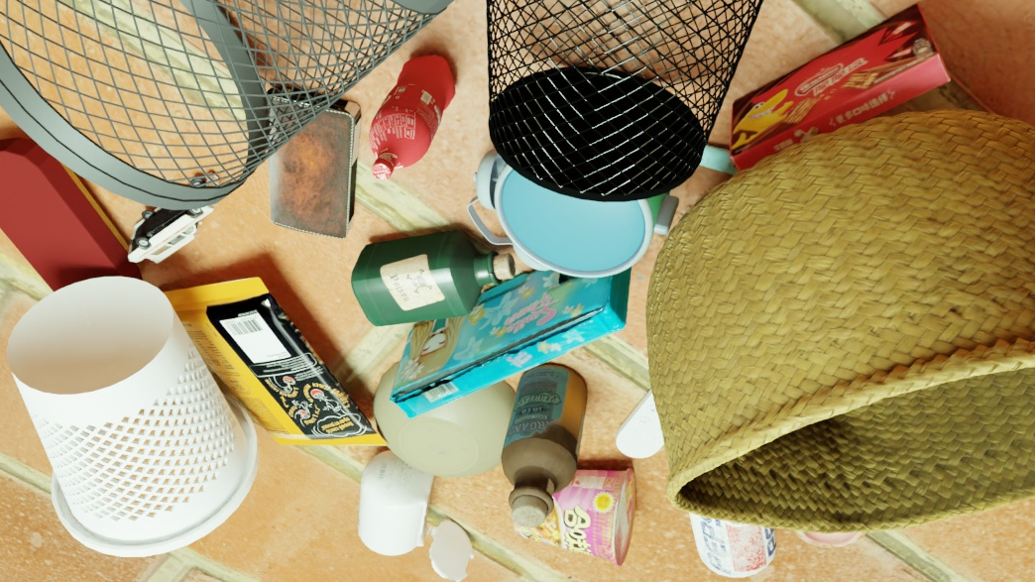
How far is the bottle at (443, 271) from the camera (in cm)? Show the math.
Opposite edges: (351, 287), (515, 264)
Real size ~ 13.9 cm
Size in pixels = sqrt((515 - 351)**2 + (287 - 264)**2) = 166 px
Focal length ~ 910 px
Depth = focal length * real size / size in pixels = 910 * 13.9 / 166 = 76.2 cm
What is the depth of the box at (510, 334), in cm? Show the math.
Opposite edges: (395, 377), (629, 278)
Real size ~ 21.4 cm
Size in pixels = sqrt((629 - 395)**2 + (377 - 278)**2) = 254 px
Depth = focal length * real size / size in pixels = 910 * 21.4 / 254 = 76.7 cm
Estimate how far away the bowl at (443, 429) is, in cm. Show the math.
Opposite edges: (373, 411), (506, 434)
Real size ~ 13.3 cm
Size in pixels = sqrt((506 - 373)**2 + (434 - 411)**2) = 135 px
Depth = focal length * real size / size in pixels = 910 * 13.3 / 135 = 89.7 cm
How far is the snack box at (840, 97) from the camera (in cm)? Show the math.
Opposite edges: (729, 146), (936, 47)
Real size ~ 14.8 cm
Size in pixels = sqrt((936 - 729)**2 + (146 - 47)**2) = 229 px
Depth = focal length * real size / size in pixels = 910 * 14.8 / 229 = 58.8 cm
